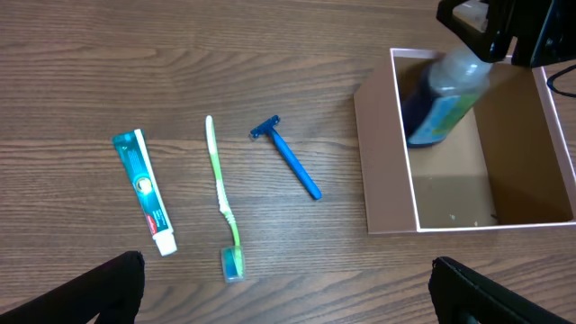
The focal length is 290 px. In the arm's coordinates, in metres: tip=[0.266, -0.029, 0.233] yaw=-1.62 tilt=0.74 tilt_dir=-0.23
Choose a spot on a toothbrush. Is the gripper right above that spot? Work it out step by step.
Toothbrush: pixel (220, 194)
Where the gripper would land: (251, 250)
Error right in the picture ≈ -0.037 m
Error up in the picture ≈ 0.060 m
Picture right, in the arm's axes = (cos(yaw), sin(yaw)) = (cos(-1.62), sin(-1.62)) = (-0.049, -0.999)
Picture up, in the arm's axes = (-sin(yaw), cos(yaw)) = (0.999, -0.049)
Move = error right × picture right + error up × picture up = -0.037 × (-0.049, -0.999) + 0.060 × (0.999, -0.049) = (0.062, 0.034) m
Goal = tip + move = (0.266, -0.029) + (0.062, 0.034) = (0.328, 0.005) m
Distance to move = √(0.062² + 0.034²) = 0.071 m
Lined up (within 0.02 m)? 0.071 ≥ 0.02, so no
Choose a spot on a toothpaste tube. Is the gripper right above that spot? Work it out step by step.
Toothpaste tube: pixel (144, 191)
Where the gripper would land: (251, 250)
Error right in the picture ≈ -0.115 m
Error up in the picture ≈ 0.059 m
Picture right, in the arm's axes = (cos(yaw), sin(yaw)) = (cos(-1.62), sin(-1.62)) = (-0.049, -0.999)
Picture up, in the arm's axes = (-sin(yaw), cos(yaw)) = (0.999, -0.049)
Move = error right × picture right + error up × picture up = -0.115 × (-0.049, -0.999) + 0.059 × (0.999, -0.049) = (0.065, 0.112) m
Goal = tip + move = (0.266, -0.029) + (0.065, 0.112) = (0.331, 0.083) m
Distance to move = √(0.065² + 0.112²) = 0.129 m
Lined up (within 0.02 m)? 0.129 ≥ 0.02, so no
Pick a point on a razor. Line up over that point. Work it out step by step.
Razor: pixel (288, 157)
Where the gripper would land: (251, 250)
Error right in the picture ≈ 0.038 m
Error up in the picture ≈ 0.105 m
Picture right, in the arm's axes = (cos(yaw), sin(yaw)) = (cos(-1.62), sin(-1.62)) = (-0.049, -0.999)
Picture up, in the arm's axes = (-sin(yaw), cos(yaw)) = (0.999, -0.049)
Move = error right × picture right + error up × picture up = 0.038 × (-0.049, -0.999) + 0.105 × (0.999, -0.049) = (0.103, -0.043) m
Goal = tip + move = (0.266, -0.029) + (0.103, -0.043) = (0.369, -0.072) m
Distance to move = √(0.103² + (-0.043)²) = 0.112 m
Lined up already (within 0.02 m)? 0.112 ≥ 0.02, so no
